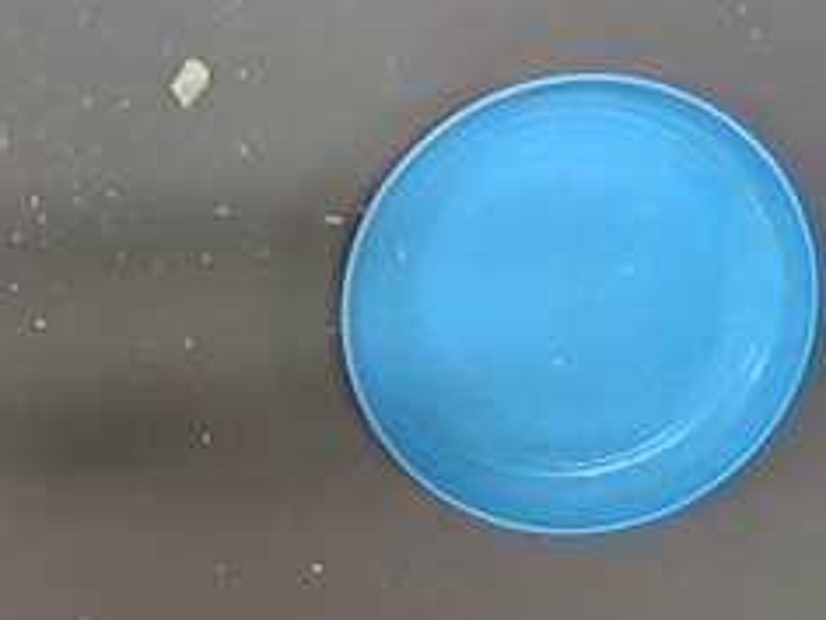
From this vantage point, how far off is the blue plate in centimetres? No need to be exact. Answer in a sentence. The estimated depth of the blue plate from the camera is 58 cm.
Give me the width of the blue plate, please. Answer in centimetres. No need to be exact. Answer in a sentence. The span of the blue plate from edge to edge is 20 cm.
